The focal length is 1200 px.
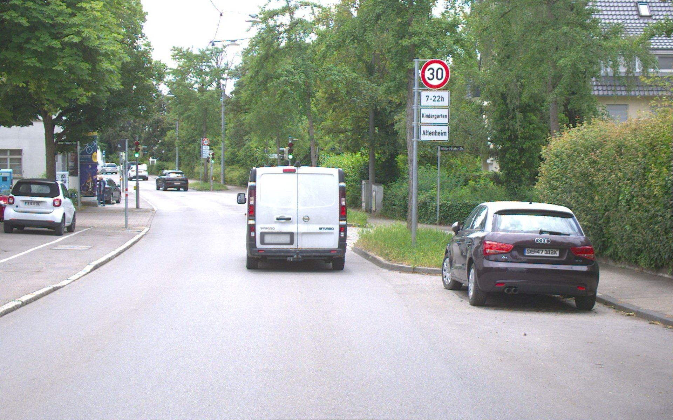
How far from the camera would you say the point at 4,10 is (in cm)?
3937

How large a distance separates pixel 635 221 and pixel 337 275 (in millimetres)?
5309

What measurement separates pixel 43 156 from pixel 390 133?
21.1m

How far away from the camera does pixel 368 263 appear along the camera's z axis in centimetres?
2456

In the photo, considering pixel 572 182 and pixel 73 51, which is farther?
pixel 73 51

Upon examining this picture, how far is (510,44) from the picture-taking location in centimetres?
3527

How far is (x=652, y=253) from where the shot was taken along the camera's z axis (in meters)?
20.8

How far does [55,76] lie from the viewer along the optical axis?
43.6m

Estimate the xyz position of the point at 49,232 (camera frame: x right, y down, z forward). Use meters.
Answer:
(-8.02, 0.74, 33.82)

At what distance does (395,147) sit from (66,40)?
1886 centimetres

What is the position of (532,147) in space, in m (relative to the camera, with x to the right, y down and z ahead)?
(7.17, -2.10, 43.30)

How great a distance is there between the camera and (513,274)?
612 inches

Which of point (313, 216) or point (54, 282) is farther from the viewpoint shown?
point (313, 216)

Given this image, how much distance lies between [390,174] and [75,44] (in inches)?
870

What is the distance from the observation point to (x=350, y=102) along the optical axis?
5520 cm

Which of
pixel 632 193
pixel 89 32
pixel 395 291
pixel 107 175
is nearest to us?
pixel 395 291

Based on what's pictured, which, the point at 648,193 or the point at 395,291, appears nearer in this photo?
the point at 395,291

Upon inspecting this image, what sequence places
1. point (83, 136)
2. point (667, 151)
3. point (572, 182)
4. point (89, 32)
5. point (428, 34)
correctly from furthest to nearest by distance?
point (83, 136), point (89, 32), point (428, 34), point (572, 182), point (667, 151)

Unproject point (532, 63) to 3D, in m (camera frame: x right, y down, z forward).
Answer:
(5.77, -4.11, 34.88)

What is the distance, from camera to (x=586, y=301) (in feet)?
53.1

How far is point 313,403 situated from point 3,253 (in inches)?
754

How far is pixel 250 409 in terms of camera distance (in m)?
8.21

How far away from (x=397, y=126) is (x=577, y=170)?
3024cm
